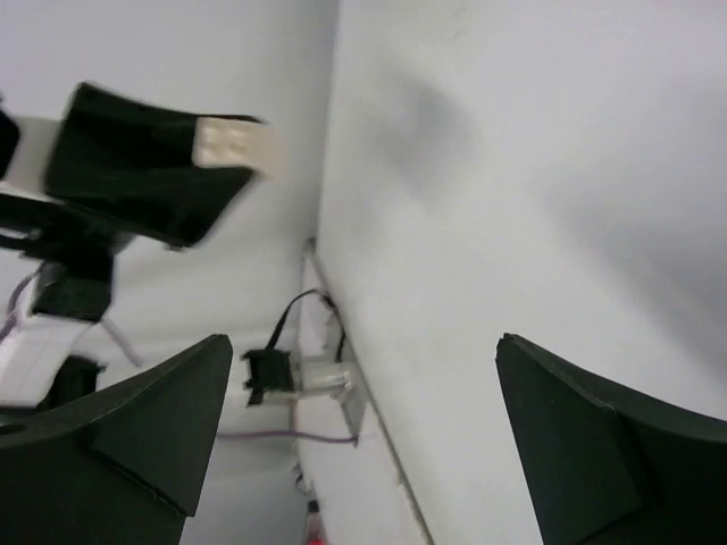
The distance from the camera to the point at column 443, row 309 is 16.6 in.
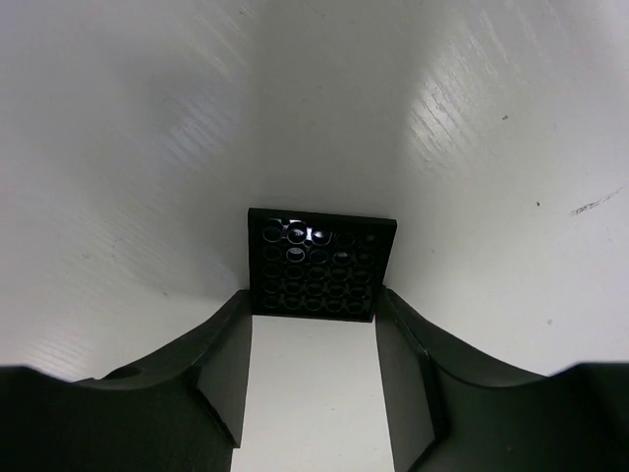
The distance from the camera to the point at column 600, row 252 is 5.2 in.
